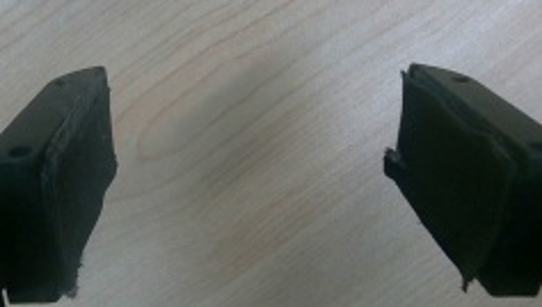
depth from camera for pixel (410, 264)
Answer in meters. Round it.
That's 0.16m.
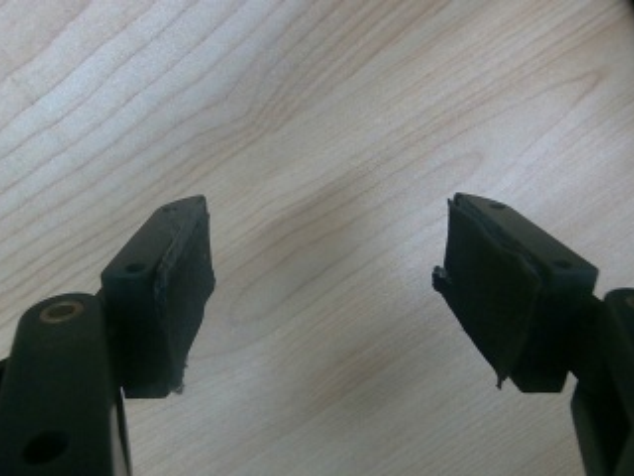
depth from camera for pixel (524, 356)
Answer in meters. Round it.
That's 0.08m.
